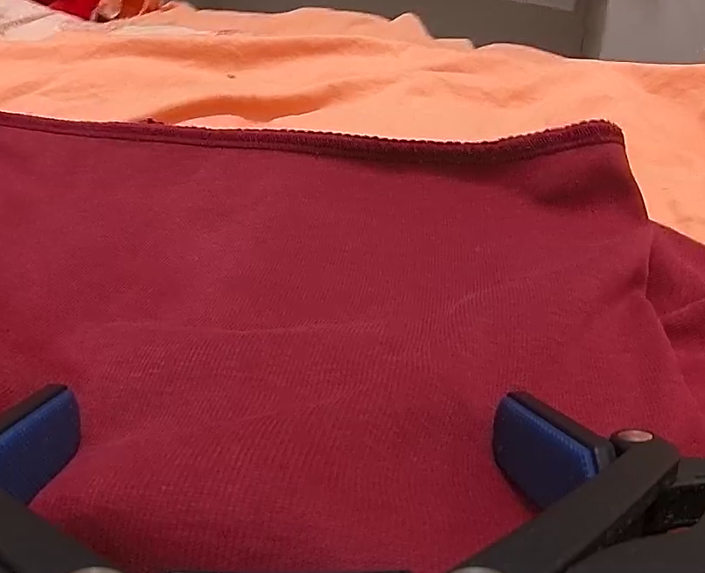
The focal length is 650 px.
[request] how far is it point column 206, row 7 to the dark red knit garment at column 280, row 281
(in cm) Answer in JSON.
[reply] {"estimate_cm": 230.1}
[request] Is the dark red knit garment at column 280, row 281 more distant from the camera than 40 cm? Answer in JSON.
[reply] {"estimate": false}
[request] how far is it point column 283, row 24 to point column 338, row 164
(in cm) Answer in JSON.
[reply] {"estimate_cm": 94.7}
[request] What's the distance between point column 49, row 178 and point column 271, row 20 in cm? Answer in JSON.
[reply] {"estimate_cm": 100.5}
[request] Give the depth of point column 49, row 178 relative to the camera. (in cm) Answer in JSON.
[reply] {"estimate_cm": 27.5}
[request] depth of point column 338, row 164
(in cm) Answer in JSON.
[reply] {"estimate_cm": 30.1}
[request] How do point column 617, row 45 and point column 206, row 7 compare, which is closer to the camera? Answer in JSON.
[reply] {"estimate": "point column 617, row 45"}
